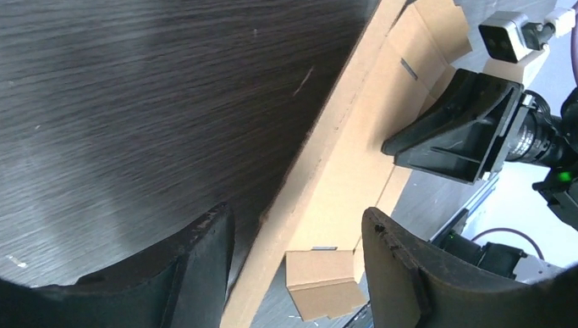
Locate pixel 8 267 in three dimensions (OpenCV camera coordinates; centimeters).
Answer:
(-12.4, 4.6, 16.5)

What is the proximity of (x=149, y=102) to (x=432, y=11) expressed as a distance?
25.6 centimetres

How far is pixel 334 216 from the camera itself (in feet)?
1.174

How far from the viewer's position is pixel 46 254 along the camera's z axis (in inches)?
6.88

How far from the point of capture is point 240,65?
0.210m

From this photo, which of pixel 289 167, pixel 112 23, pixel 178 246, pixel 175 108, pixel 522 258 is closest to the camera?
pixel 178 246

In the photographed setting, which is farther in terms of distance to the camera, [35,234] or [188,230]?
[35,234]

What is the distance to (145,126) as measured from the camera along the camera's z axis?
18.4cm

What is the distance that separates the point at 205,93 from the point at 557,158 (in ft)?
1.194

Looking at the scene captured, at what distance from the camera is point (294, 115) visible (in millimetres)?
260

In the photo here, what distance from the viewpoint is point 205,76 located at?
0.197 metres

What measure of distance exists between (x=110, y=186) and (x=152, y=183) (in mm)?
22

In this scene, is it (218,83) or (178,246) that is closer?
(178,246)

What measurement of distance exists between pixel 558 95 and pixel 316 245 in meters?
0.667

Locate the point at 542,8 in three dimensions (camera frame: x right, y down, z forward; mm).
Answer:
(428, -263, 596)

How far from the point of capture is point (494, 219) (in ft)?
3.078

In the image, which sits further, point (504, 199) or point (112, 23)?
point (504, 199)

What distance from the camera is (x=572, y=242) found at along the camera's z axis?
0.816 meters

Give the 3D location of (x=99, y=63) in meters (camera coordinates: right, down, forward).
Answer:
(-0.081, -0.043, 0.158)

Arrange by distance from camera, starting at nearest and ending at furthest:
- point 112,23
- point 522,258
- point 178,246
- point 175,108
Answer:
point 178,246 → point 112,23 → point 175,108 → point 522,258

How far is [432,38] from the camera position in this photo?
0.348 meters

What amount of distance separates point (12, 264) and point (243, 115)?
135 mm

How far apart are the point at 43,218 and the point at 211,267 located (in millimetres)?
104
